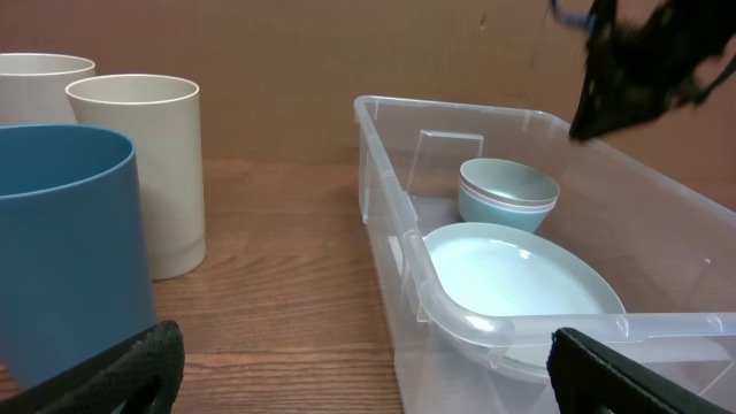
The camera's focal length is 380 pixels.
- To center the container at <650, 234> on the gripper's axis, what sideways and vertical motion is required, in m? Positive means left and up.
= -0.269, -0.105
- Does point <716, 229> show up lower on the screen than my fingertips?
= no
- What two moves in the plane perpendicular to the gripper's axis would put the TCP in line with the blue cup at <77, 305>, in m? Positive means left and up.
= 0.152, -0.059
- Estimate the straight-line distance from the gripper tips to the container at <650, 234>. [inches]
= 14.7
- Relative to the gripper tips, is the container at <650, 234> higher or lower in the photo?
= higher
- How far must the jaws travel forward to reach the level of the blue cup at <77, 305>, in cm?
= 8.1
